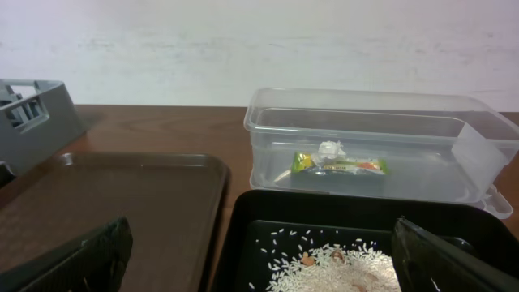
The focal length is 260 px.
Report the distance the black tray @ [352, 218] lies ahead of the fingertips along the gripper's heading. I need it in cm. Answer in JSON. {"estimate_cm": 16.8}
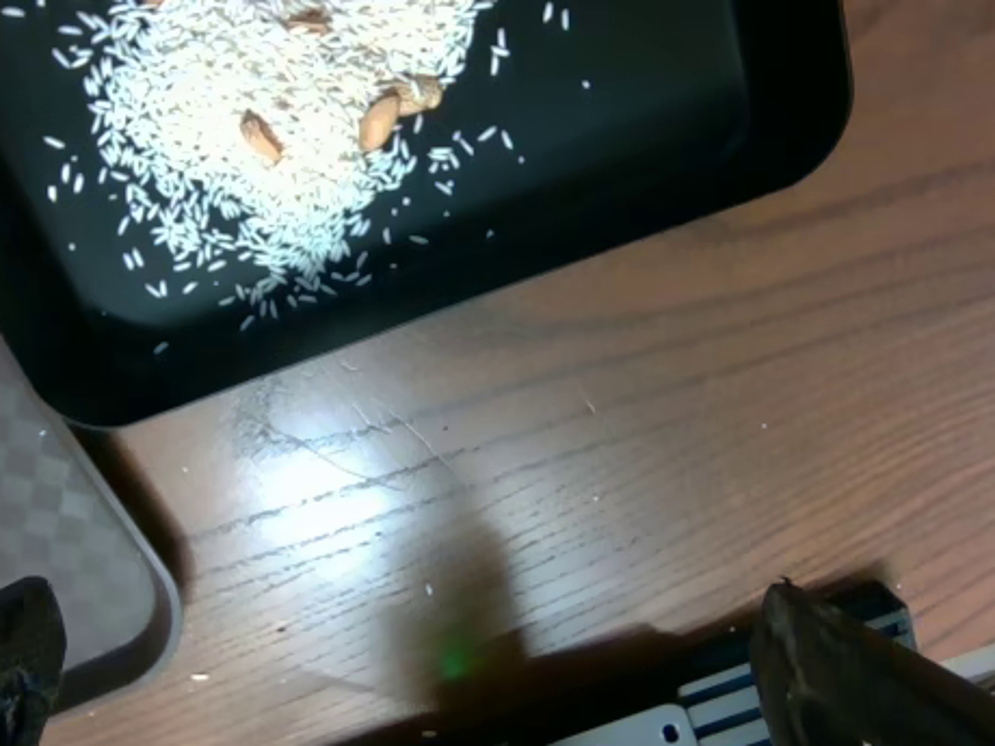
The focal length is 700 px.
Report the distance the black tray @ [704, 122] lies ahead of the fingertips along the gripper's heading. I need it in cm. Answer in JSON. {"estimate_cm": 19.2}
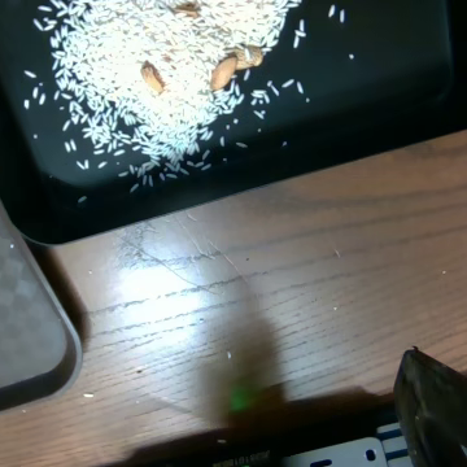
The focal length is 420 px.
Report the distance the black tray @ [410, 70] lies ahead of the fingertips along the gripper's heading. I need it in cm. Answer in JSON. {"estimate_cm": 18.3}
